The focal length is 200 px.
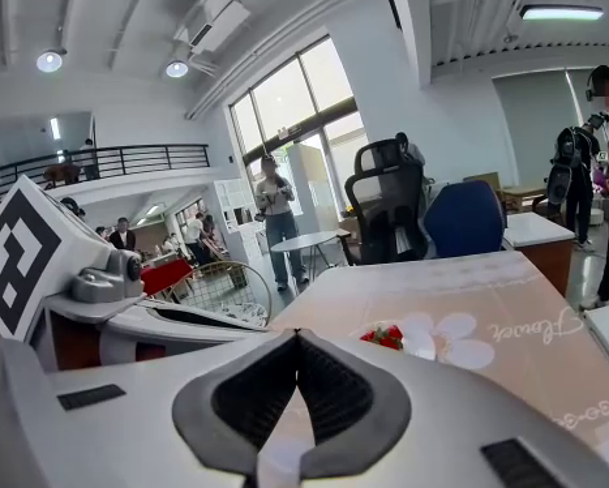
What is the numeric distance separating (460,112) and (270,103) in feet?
14.27

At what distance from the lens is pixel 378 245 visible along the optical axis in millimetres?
1230

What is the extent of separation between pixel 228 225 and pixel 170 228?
4168 millimetres

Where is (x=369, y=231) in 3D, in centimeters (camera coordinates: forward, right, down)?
(120.5, 41.1, -7.6)

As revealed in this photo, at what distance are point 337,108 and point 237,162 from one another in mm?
2987

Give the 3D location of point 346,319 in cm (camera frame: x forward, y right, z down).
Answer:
(42.4, 9.4, 16.8)

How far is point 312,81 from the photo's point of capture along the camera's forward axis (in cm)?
377.2

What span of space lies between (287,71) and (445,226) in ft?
17.44

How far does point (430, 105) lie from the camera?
8.638 ft

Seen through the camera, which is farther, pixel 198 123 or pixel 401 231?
pixel 198 123

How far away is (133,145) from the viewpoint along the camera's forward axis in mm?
3768

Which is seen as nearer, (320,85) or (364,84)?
(364,84)

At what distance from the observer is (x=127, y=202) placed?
14.030 feet

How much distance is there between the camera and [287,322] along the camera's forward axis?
1.531 feet

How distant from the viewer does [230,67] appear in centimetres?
379.0

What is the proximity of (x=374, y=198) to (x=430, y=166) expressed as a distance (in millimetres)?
2832

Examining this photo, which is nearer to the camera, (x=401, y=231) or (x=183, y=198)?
(x=401, y=231)

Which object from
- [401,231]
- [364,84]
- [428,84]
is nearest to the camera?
[401,231]

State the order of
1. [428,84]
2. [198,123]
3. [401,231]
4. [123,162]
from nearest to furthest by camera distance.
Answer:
[401,231], [428,84], [123,162], [198,123]

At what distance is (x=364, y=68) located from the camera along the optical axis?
2.94 m

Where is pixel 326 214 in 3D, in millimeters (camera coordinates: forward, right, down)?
(3625, 417, -547)

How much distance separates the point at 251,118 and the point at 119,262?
603.5 cm

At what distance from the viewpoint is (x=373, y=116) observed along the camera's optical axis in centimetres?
321.6
